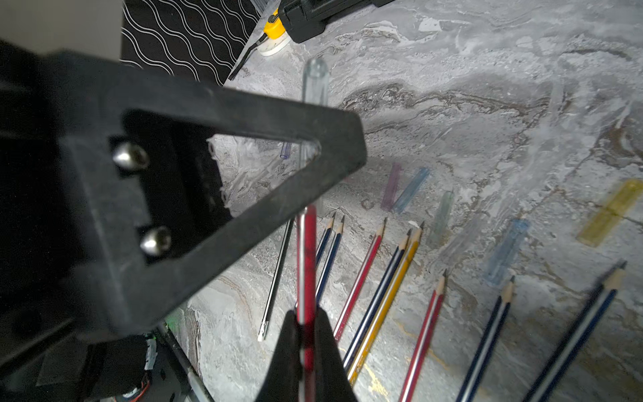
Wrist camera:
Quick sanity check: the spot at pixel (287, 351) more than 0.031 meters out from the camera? Yes
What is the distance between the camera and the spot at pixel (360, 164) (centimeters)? 6.4
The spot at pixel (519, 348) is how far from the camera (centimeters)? 14.5
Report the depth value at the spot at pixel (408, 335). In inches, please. 7.0
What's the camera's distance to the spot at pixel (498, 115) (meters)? 0.206
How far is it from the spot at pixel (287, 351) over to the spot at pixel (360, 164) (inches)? 2.2
